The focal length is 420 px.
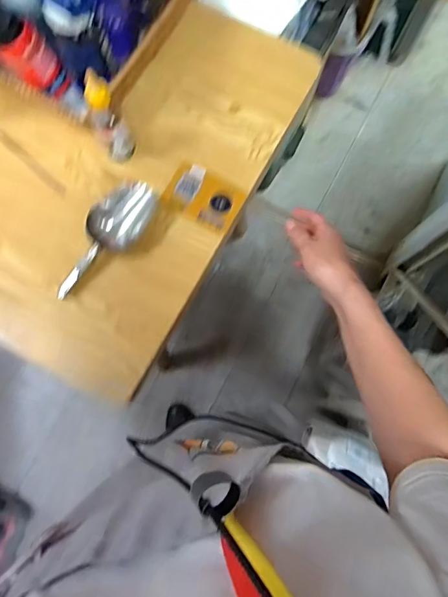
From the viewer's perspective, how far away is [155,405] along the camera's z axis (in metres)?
1.396

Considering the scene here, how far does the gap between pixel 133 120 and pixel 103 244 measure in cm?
23.5

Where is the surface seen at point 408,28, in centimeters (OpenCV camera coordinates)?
(68.2, -99.8, 154.9)

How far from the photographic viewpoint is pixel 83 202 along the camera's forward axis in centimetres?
69.9

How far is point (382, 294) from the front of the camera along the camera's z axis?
4.307 feet

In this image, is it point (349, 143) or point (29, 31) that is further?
point (349, 143)

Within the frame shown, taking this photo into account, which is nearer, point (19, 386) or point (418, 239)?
point (418, 239)

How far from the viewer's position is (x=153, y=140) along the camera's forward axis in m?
0.725

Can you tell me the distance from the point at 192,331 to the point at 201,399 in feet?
0.758

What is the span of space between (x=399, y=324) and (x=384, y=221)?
0.528m

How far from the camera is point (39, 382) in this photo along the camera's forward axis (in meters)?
1.437

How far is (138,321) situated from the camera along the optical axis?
0.660 m

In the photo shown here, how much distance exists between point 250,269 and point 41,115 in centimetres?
91.2

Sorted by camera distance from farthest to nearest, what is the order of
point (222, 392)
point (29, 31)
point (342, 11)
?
point (222, 392)
point (342, 11)
point (29, 31)

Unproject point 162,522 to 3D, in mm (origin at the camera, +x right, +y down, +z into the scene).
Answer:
(-45, 162, 301)

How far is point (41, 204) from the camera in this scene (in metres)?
0.702

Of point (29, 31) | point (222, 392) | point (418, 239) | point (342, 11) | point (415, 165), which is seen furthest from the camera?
point (415, 165)

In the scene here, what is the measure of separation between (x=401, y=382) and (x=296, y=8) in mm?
916

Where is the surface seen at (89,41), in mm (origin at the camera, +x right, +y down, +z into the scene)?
(-186, -357, 580)

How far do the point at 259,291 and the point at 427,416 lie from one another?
3.695 ft

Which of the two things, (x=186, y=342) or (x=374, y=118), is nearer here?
(x=186, y=342)

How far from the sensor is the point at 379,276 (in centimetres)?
147.3

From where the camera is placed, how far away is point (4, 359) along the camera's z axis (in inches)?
56.63
